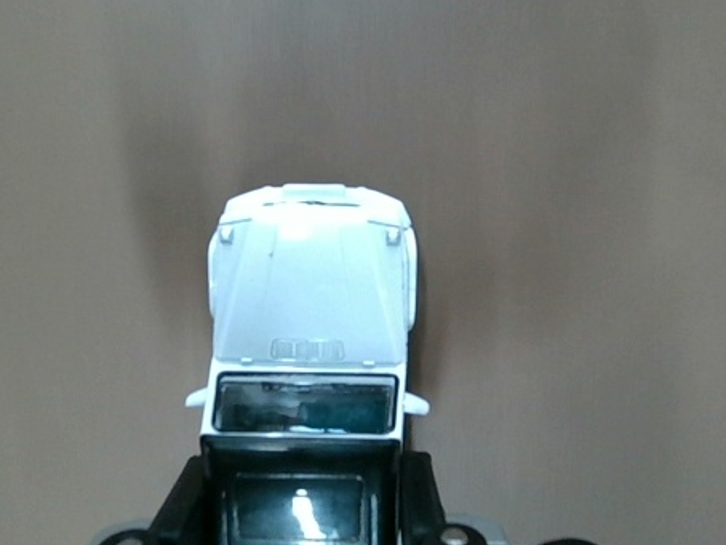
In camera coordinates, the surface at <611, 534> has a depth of 0.187 m.
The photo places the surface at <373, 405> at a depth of 0.141 m.
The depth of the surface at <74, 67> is 0.160 m.
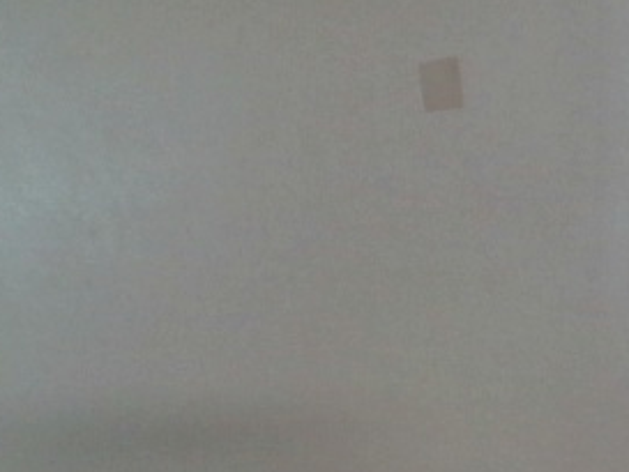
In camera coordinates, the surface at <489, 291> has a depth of 0.536 m.
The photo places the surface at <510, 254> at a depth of 0.534 m.
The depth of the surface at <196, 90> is 0.574 m.
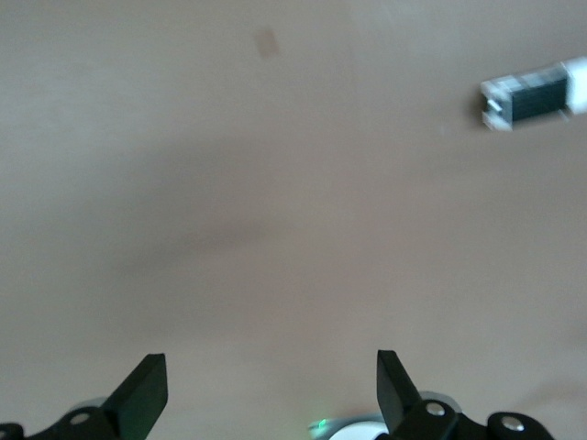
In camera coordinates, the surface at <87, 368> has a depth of 0.604 m.
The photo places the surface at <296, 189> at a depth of 0.485 m.
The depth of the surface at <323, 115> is 0.448 m.
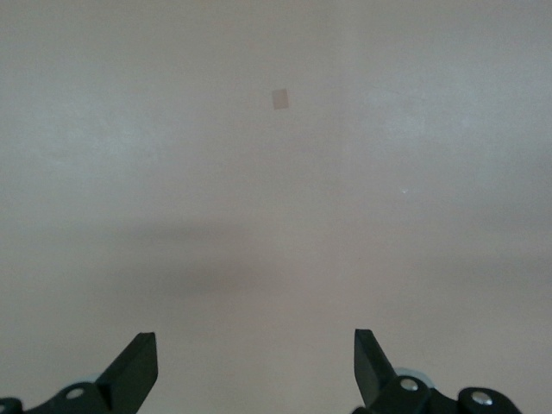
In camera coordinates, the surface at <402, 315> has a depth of 0.560 m.
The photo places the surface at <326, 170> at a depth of 0.535 m.
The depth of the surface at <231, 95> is 0.530 m.
